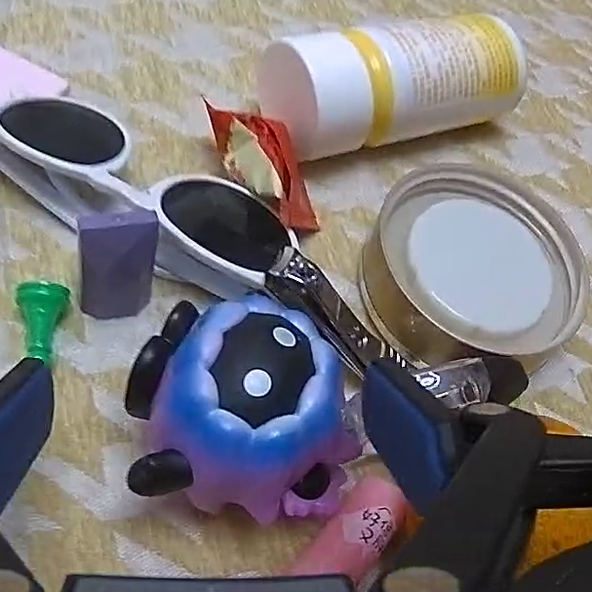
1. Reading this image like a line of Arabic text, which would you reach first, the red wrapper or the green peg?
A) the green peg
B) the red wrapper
B)
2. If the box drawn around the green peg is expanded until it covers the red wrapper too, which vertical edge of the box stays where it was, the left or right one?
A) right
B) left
B)
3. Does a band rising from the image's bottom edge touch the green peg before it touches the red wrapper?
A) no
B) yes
B)
